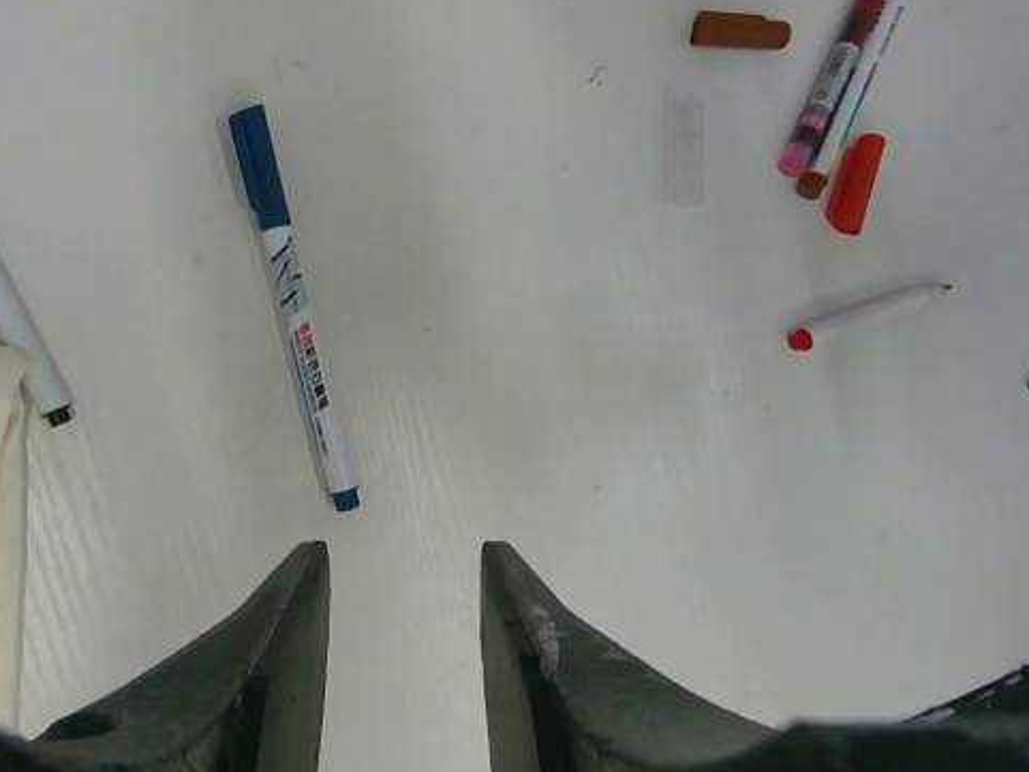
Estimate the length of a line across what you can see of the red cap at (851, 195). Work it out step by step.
Physical size ~ 4.2 cm
Edge pixels: (841, 232), (869, 136)
Size in pixels = sqrt((869 - 841)**2 + (232 - 136)**2) = 100 px
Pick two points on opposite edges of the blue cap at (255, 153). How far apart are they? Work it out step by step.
Physical size ~ 3.8 cm
Edge pixels: (245, 110), (272, 227)
Size in pixels = sqrt((272 - 245)**2 + (227 - 110)**2) = 120 px
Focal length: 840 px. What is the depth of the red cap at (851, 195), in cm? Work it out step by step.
Distance from the camera = focal length * physical size / size in pixels = 840 * 4.2 / 100 = 35.3 cm
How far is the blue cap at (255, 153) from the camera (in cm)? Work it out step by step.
Distance from the camera = focal length * physical size / size in pixels = 840 * 3.8 / 120 = 26.6 cm
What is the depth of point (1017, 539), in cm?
39.4
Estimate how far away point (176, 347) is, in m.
0.280
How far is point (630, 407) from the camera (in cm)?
33.0
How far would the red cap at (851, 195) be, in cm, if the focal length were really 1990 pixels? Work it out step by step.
Distance from the camera = focal length * physical size / size in pixels = 1990 * 4.2 / 100 = 83.6 cm
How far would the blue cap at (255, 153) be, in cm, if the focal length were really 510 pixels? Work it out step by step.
Distance from the camera = focal length * physical size / size in pixels = 510 * 3.8 / 120 = 16.1 cm
